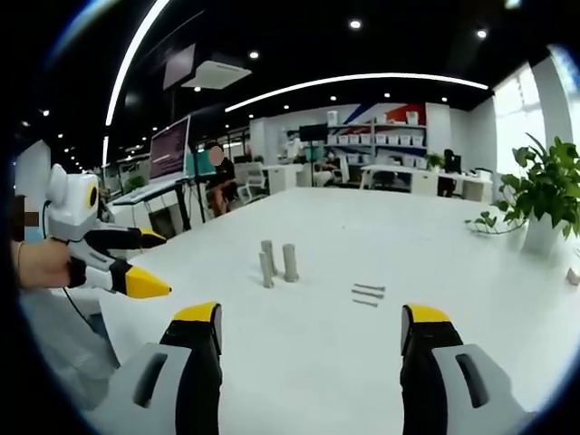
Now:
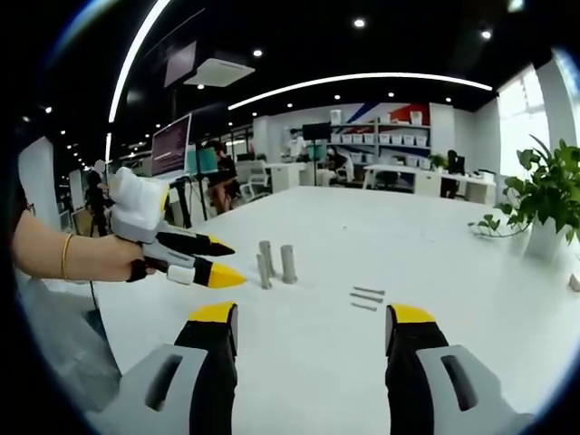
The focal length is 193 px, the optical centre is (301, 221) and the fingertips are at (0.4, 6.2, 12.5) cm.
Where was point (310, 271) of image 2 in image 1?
[311, 269]
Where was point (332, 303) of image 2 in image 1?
[334, 300]
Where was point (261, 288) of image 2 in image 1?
[263, 287]
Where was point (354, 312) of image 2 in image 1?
[356, 309]
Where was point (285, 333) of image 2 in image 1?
[288, 330]
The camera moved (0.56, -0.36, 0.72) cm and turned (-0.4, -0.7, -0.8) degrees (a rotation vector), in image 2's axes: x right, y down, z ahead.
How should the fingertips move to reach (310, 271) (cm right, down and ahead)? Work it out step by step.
In image 1: (311, 269)
Lens distortion: small
With the camera's turn undone = (311, 269) rotated by (0.4, 0.7, 0.8) degrees = (313, 268)
Disparity in x = 313 - 310 = 3 px, too small to triangulate
Depth ~ 34.5 cm
Right of the camera ~ 1.6 cm
Down from the camera ~ 9.1 cm
From the fingertips = (right, down, depth) - fingertips = (1.6, 9.1, 34.5) - (0.4, 6.2, 12.5) = (1.2, 2.9, 22.0) cm
Between the fingers? no
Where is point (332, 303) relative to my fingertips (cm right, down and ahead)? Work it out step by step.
In image 1: (334, 300)
Lens distortion: small
With the camera's turn undone = (334, 300) rotated by (0.4, 0.7, 0.8) degrees = (335, 299)
Disparity in y = 299 - 303 = -4 px, too small to triangulate
Depth ~ 26.2 cm
Right of the camera ~ 4.4 cm
Down from the camera ~ 11.9 cm
From the fingertips = (right, down, depth) - fingertips = (4.4, 11.9, 26.2) - (0.4, 6.2, 12.5) = (4.0, 5.7, 13.7) cm
Between the fingers? no
